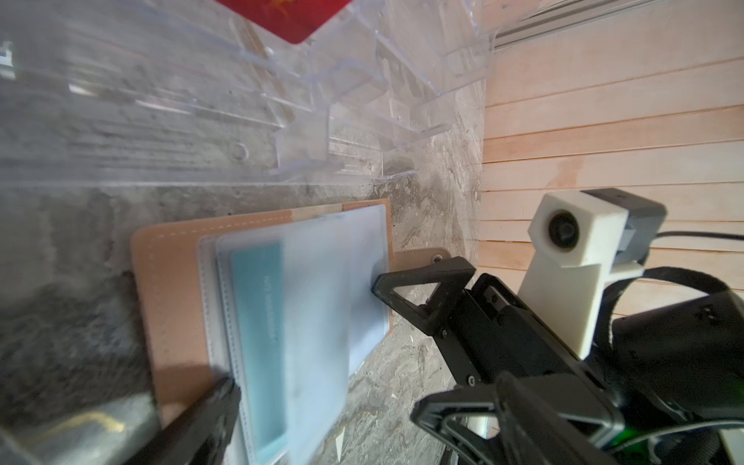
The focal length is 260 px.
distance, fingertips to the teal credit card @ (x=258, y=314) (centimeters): 5
